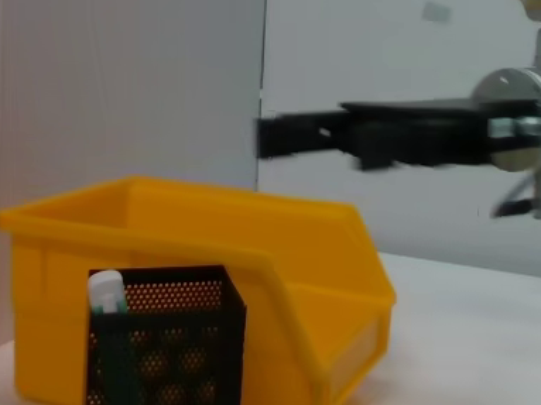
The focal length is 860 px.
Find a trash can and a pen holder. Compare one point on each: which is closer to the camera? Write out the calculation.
Trash can: at (288, 244), depth ≈ 60.8 cm
Pen holder: at (164, 352), depth ≈ 40.4 cm
Comparison: 40.4 < 60.8
Closer: pen holder
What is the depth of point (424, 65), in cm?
93.5
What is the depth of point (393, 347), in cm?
66.6
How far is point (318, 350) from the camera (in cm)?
56.9
